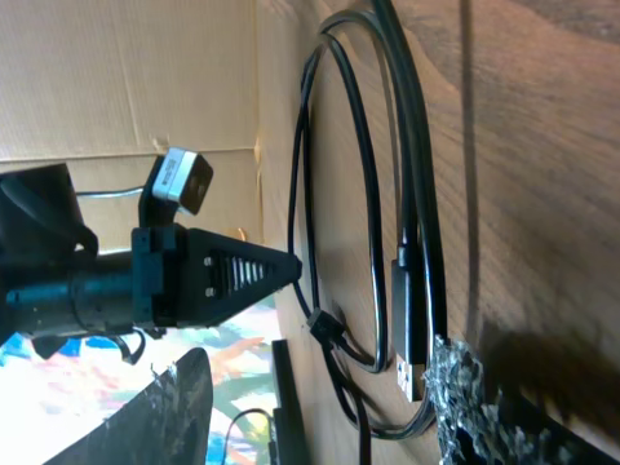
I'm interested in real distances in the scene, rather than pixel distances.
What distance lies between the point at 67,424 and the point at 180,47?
98.4 centimetres

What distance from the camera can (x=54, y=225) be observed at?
0.283 meters

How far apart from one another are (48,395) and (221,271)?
39.81 inches

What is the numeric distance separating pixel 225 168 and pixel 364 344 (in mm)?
675

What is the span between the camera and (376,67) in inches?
5.89

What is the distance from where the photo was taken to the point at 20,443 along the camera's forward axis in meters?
1.077

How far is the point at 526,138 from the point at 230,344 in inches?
41.82

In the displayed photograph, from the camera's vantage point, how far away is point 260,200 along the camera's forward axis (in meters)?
0.860

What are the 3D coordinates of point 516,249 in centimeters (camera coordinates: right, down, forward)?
(3.7, 0.3, 7.4)

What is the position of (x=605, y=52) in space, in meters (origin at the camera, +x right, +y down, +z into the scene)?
(0.039, -0.024, 0.054)

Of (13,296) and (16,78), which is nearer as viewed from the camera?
(13,296)

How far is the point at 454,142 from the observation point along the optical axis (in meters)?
0.093

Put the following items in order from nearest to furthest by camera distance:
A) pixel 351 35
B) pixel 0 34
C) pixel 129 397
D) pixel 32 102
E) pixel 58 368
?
pixel 351 35
pixel 0 34
pixel 32 102
pixel 58 368
pixel 129 397

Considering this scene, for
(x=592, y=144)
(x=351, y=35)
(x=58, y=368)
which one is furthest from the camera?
(x=58, y=368)

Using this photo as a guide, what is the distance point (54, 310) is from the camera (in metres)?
0.288

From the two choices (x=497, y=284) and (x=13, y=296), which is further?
(x=13, y=296)

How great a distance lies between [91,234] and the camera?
30.5 cm

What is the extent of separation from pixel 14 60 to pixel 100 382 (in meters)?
0.753

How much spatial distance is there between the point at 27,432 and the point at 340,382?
1.199 meters

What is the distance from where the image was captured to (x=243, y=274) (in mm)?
295

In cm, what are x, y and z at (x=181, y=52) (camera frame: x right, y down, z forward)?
(-21.5, -30.2, 69.7)

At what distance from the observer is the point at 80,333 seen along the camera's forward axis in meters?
0.304

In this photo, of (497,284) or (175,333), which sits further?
(175,333)
